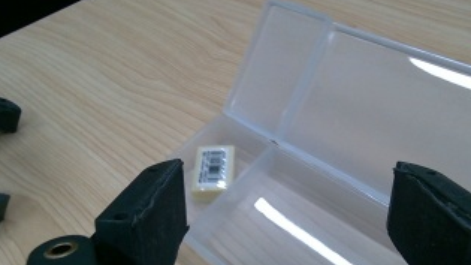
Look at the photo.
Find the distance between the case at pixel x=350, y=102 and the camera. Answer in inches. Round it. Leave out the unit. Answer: 7
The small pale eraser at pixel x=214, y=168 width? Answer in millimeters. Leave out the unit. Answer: 23
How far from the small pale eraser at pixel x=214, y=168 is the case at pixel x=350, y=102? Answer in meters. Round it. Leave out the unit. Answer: 0.08
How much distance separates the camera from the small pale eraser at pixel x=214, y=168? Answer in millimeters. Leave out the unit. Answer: 192
